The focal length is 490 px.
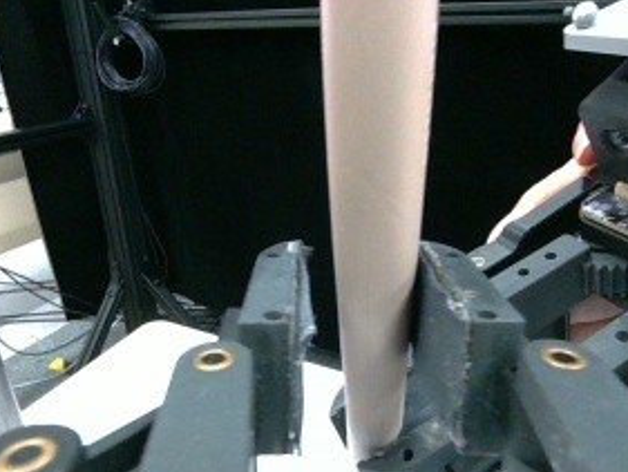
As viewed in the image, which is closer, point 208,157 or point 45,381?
point 208,157

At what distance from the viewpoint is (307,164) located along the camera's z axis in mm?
1192

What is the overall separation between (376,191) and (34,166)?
1.37 m

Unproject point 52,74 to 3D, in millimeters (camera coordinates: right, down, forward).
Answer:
(-637, -392, 1182)

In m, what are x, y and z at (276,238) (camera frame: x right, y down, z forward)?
(-0.102, 0.006, 1.309)

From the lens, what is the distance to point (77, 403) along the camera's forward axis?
50.5cm

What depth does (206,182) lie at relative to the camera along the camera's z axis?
1.33 metres

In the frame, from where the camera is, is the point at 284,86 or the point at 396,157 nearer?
the point at 396,157

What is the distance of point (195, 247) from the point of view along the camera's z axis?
143.7cm

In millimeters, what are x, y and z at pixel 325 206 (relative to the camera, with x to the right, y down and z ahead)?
(28, -73, 1217)

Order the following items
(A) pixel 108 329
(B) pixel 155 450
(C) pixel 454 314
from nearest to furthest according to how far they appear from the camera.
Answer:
(B) pixel 155 450 → (C) pixel 454 314 → (A) pixel 108 329

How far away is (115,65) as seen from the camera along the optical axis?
118.6 centimetres

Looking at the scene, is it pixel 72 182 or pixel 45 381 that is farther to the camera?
pixel 45 381

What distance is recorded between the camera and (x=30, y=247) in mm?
1652

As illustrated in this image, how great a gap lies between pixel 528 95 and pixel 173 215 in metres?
0.98

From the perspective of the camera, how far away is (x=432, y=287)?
0.09 meters

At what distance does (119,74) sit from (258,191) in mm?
439

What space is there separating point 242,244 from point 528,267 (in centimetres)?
124.7

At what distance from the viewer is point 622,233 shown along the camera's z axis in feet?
0.45

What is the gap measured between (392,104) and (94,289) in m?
1.56

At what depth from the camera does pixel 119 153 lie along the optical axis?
1299mm

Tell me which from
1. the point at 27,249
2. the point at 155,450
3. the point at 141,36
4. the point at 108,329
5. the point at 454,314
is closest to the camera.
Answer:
the point at 155,450

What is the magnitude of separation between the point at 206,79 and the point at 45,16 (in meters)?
0.39
